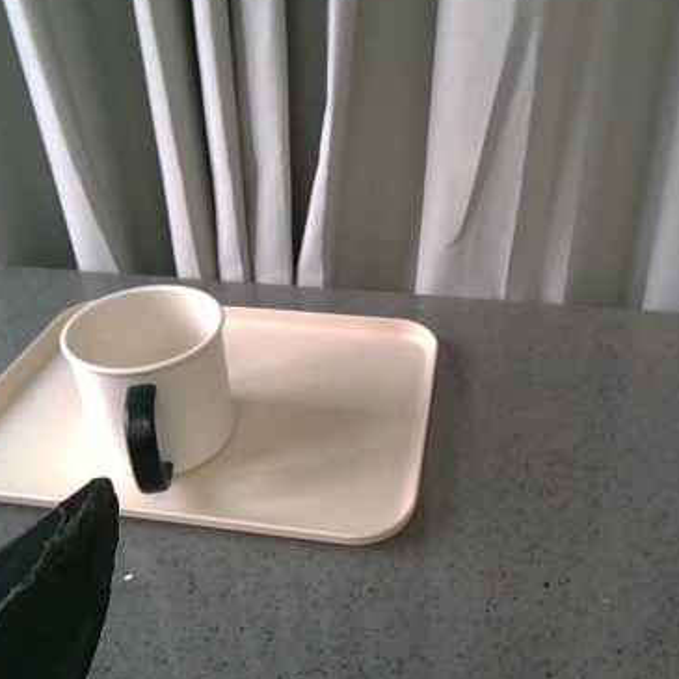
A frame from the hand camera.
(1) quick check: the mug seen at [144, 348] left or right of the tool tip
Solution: left
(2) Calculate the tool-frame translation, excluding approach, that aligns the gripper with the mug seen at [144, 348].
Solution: left 15.6 centimetres, down 18.2 centimetres
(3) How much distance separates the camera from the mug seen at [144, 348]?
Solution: 49.1 centimetres
